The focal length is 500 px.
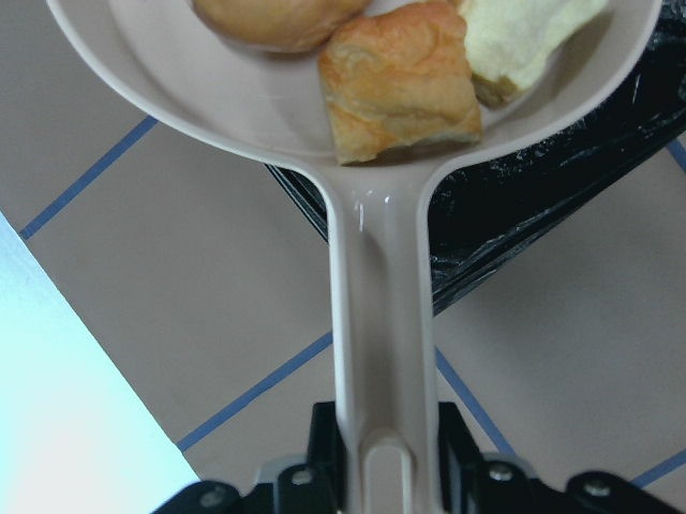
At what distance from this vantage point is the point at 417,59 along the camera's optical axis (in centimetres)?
16.7

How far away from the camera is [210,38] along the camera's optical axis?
0.20m

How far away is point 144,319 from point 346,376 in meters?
0.36

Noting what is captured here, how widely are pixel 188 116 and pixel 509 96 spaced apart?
0.12 metres

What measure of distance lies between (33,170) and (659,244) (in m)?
0.53

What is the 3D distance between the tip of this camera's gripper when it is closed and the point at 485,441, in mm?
309

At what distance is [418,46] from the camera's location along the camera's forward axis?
0.17m

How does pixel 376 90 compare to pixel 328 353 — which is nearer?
pixel 376 90

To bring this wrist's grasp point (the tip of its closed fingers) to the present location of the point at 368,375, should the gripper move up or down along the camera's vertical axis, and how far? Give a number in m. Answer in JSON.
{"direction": "up", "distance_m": 0.024}

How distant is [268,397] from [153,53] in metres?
0.33

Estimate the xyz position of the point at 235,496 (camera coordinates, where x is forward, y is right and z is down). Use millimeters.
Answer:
(107, -24, 51)

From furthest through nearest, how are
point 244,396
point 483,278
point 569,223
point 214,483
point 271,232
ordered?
point 244,396 > point 271,232 > point 569,223 > point 483,278 > point 214,483

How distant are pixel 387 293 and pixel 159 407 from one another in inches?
15.61

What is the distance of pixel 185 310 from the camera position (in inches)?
17.60

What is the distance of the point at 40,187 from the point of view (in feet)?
1.46

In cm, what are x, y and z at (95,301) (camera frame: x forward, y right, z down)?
(45.8, -23.0, 3.9)

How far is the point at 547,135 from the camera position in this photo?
161mm

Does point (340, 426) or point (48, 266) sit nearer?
point (340, 426)

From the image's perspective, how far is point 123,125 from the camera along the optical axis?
0.42 m

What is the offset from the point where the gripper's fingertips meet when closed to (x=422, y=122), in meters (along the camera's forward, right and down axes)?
(0.008, 0.014, -0.104)

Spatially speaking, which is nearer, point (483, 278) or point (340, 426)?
point (340, 426)

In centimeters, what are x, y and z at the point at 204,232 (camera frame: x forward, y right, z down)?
(43.0, -12.2, -2.3)

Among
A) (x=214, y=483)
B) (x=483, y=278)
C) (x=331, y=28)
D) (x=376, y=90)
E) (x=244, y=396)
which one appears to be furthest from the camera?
(x=244, y=396)

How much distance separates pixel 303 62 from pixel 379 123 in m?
0.06

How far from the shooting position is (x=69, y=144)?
0.43 meters

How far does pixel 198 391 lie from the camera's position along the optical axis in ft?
1.51

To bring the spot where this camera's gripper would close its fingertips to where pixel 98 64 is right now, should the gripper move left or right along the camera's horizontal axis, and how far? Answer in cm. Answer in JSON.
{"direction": "left", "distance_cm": 8.8}
